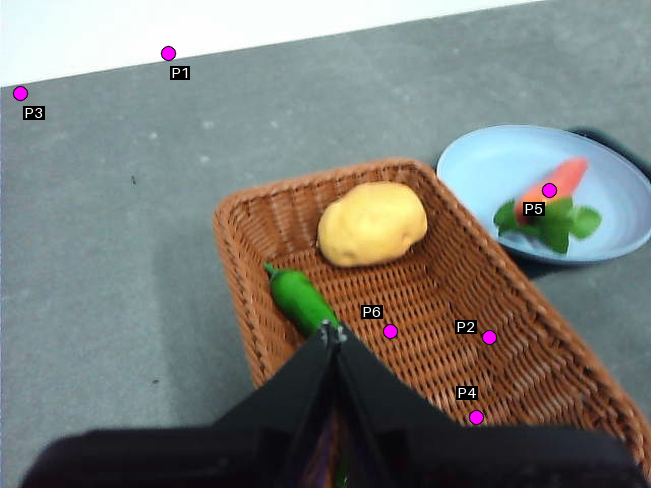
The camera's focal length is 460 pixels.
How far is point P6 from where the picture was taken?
Looks like 0.348 m.
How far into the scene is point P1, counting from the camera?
Approximately 0.692 m.
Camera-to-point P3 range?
0.631 m, roughly.
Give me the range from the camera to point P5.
0.449 m, roughly.
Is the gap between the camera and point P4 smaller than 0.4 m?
Yes.
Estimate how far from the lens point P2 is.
Somewhere near 0.332 m.
